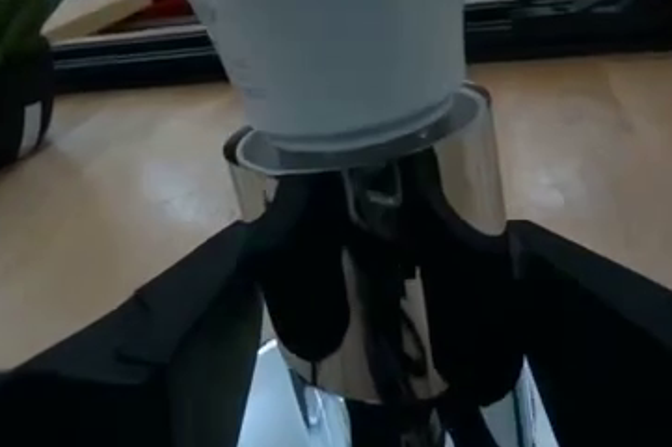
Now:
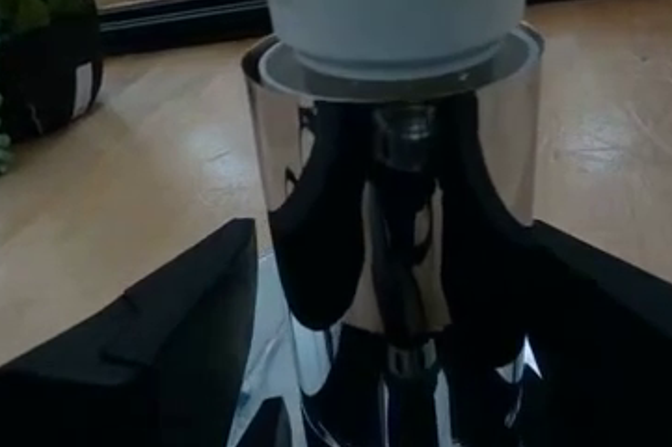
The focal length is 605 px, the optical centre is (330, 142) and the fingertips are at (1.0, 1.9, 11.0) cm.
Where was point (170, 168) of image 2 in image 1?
[122, 210]
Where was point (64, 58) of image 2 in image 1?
[12, 98]
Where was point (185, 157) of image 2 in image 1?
[138, 199]
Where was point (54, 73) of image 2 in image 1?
[2, 113]
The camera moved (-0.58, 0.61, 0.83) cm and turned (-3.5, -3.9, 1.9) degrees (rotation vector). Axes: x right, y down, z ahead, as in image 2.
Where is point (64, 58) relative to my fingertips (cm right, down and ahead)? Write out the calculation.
In image 1: (12, 98)
Lens distortion: small
Corrected for the turn = (12, 98) rotated by (3.5, 3.9, -1.9) degrees = (59, 72)
Disparity in y = 72 − 58 = 14 px
Pixels from centre = 72 − 142 = -70 px
Depth = (focal length × move down − pixels from centre × move ahead) ÷ disparity = (605 × 0.61 − (-70) × 0.83) ÷ 14 = (369.05 − (-58.1)) ÷ 14 = 427.15 ÷ 14 = 30.5 cm
Right of the camera = (x − centre x) × depth ÷ focal length = (64 − 330) × 30.5 ÷ 605 = -13.4 cm
Down from the camera = (y − centre y) × depth ÷ focal length = (58 − 142) × 30.5 ÷ 605 = -4.2 cm
From the fingertips = (right, down, depth) − fingertips = (-13.4, -4.2, 30.5) − (1.0, 1.9, 11.0) = (-14.4, -6.1, 19.5) cm
Between the fingers? no
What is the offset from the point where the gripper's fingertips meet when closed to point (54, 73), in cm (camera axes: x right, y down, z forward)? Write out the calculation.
In image 1: (2, 113)
Lens distortion: small
Corrected for the turn = (2, 113) rotated by (3.5, 3.9, -1.9) degrees = (51, 87)
Disparity in y = 87 − 73 = 14 px
Pixels from centre = 87 − 142 = -55 px
Depth = (focal length × move down − pixels from centre × move ahead) ÷ disparity = (605 × 0.61 − (-55) × 0.83) ÷ 14 = (369.05 − (-45.65)) ÷ 14 = 414.7 ÷ 14 = 29.6 cm
Right of the camera = (x − centre x) × depth ÷ focal length = (54 − 330) × 29.6 ÷ 605 = -13.5 cm
Down from the camera = (y − centre y) × depth ÷ focal length = (73 − 142) × 29.6 ÷ 605 = -3.4 cm
From the fingertips = (right, down, depth) − fingertips = (-13.5, -3.4, 29.6) − (1.0, 1.9, 11.0) = (-14.5, -5.3, 18.6) cm
Between the fingers? no
